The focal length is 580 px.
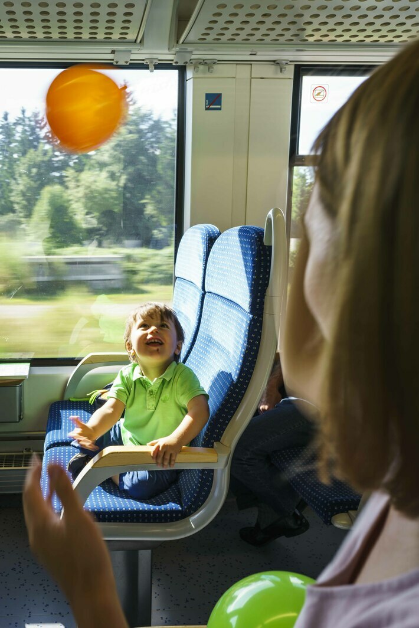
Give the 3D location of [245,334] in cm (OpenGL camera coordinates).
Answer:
(12, -7, -196)

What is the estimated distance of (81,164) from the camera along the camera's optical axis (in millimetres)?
3268

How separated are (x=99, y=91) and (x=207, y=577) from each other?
2.51m

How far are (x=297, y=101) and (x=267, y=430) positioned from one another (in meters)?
1.87

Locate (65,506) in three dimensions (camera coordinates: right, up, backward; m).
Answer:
(-0.21, -0.29, -0.86)

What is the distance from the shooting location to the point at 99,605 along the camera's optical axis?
77 cm

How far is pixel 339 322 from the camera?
451mm

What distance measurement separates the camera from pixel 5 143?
3.19 metres

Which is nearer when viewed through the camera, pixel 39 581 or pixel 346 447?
pixel 346 447

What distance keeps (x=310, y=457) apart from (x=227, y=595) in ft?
3.49

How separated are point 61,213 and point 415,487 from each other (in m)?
3.07

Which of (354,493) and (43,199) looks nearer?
(354,493)

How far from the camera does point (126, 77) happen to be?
323 cm

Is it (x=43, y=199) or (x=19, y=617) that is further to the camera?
(x=43, y=199)

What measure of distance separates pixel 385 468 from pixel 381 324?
0.13m

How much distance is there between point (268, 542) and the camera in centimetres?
281

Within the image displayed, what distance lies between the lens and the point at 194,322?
2715 millimetres

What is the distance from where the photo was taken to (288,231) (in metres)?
3.38

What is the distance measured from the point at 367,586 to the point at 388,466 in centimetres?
10

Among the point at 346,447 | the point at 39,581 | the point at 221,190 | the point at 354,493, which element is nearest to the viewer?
the point at 346,447

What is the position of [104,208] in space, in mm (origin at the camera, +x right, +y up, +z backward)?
(-603, 610, -3324)

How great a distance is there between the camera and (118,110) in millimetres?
3221

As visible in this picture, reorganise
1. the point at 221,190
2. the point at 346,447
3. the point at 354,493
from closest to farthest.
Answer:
1. the point at 346,447
2. the point at 354,493
3. the point at 221,190
